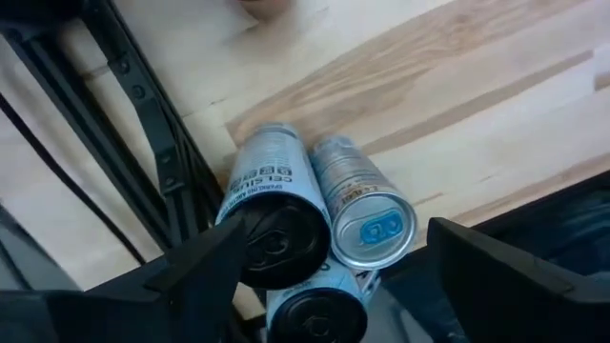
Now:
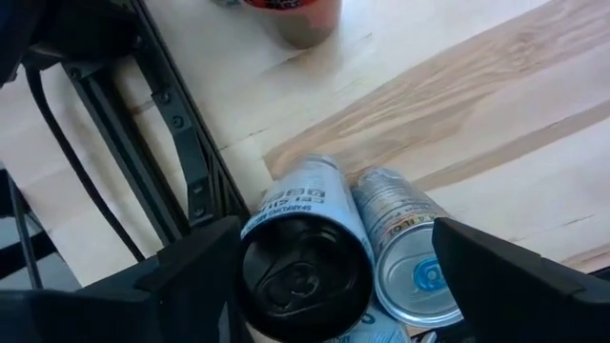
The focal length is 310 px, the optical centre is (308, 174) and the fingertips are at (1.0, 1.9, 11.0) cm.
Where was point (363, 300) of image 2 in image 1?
[323, 254]
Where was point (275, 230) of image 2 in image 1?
[254, 206]
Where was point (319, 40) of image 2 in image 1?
[278, 11]
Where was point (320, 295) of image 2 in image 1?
[289, 253]
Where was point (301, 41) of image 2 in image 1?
[260, 11]
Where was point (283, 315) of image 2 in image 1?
[260, 269]
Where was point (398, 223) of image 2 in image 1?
[349, 193]
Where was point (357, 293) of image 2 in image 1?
[318, 250]
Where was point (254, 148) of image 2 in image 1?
[217, 116]
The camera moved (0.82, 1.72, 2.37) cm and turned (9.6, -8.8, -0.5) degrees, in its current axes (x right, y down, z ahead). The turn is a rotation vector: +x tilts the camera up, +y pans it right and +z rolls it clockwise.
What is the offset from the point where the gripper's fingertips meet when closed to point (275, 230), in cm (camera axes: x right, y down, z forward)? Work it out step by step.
Same point in image 1: (254, 206)
Lens distortion: small
With the camera's turn undone = (254, 206) rotated by (-9.6, 8.8, 0.5) degrees = (301, 259)
Shift in y = 259 − 230 = 29 px
Pixels from centre = 259 − 174 = 85 px
Depth = (focal length × move down − pixels from centre × move ahead) ÷ shift = (310 × 1.72 − 85 × 2.37) ÷ 29 = (533.2 − 201.45) ÷ 29 = 331.75 ÷ 29 = 11.4 cm
Right of the camera = (x − centre x) × depth ÷ focal length = (275 − 308) × 11.4 ÷ 310 = -1.2 cm
Down from the camera = (y − centre y) × depth ÷ focal length = (230 − 174) × 11.4 ÷ 310 = 2.1 cm
Offset = (right, down, depth) − fingertips = (-1.2, 2.1, 11.4) − (1.0, 1.9, 11.0) = (-2.2, 0.2, 0.4) cm
Between the fingers? maybe
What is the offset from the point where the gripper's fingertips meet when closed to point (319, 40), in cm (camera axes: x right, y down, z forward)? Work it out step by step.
Same point in image 1: (278, 11)
Lens distortion: small
With the camera's turn undone = (278, 11) rotated by (-9.6, 8.8, 0.5) degrees = (327, 73)
Shift in y = 73 − 40 = 33 px
Pixels from centre = 73 − 174 = -101 px
Depth = (focal length × move down − pixels from centre × move ahead) ÷ shift = (310 × 1.72 − (-101) × 2.37) ÷ 33 = (533.2 − (-239.37)) ÷ 33 = 772.57 ÷ 33 = 23.4 cm
Right of the camera = (x − centre x) × depth ÷ focal length = (319 − 308) × 23.4 ÷ 310 = 0.8 cm
Down from the camera = (y − centre y) × depth ÷ focal length = (40 − 174) × 23.4 ÷ 310 = -10.1 cm
Offset = (right, down, depth) − fingertips = (0.8, -10.1, 23.4) − (1.0, 1.9, 11.0) = (-0.2, -12.0, 12.4) cm
Between the fingers? no
